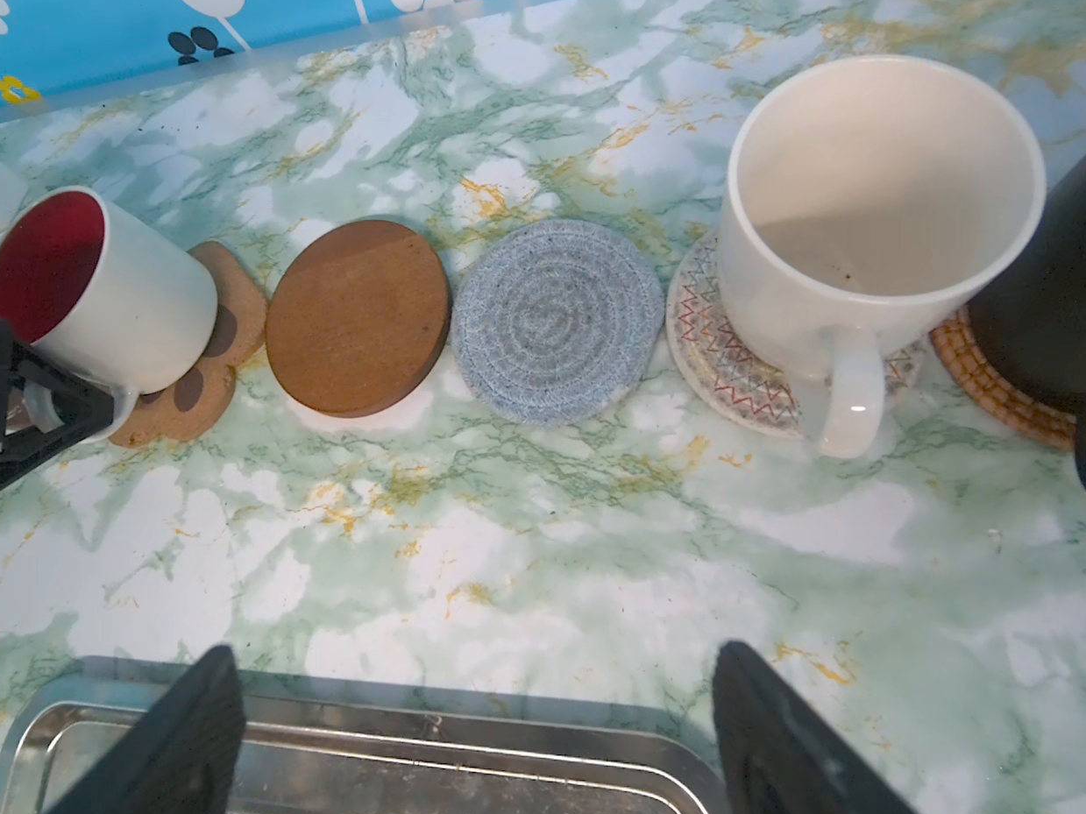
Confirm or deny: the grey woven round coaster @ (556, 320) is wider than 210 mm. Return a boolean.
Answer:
false
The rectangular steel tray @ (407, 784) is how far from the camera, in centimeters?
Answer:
25.0 cm
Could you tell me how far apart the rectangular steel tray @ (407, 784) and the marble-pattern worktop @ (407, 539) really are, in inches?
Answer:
3.7 in
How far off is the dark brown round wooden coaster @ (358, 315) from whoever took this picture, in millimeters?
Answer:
329 mm
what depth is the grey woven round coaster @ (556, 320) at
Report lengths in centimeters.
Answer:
30.1 cm
